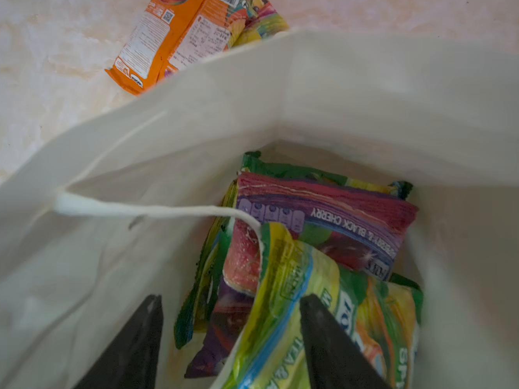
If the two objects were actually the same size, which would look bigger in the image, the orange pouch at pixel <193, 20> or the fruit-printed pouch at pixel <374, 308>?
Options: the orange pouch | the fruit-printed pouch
the fruit-printed pouch

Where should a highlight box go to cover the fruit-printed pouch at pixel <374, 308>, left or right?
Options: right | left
right

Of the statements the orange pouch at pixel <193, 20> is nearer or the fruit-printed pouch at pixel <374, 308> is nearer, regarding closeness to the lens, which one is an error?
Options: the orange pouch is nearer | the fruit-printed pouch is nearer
the orange pouch is nearer

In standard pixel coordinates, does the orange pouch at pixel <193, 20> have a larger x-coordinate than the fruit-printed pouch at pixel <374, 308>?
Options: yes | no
no

